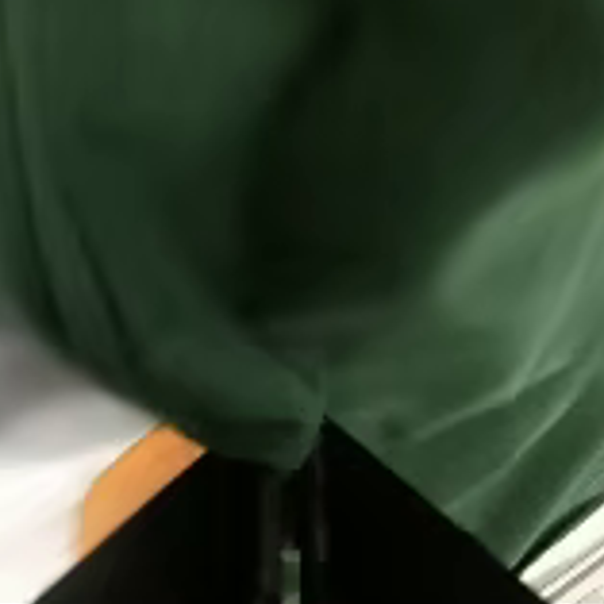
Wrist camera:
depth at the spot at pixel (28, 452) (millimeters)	135
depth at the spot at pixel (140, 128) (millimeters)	113
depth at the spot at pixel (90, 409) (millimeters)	138
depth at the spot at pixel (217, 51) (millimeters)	112
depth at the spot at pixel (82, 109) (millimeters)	106
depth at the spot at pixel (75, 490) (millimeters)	147
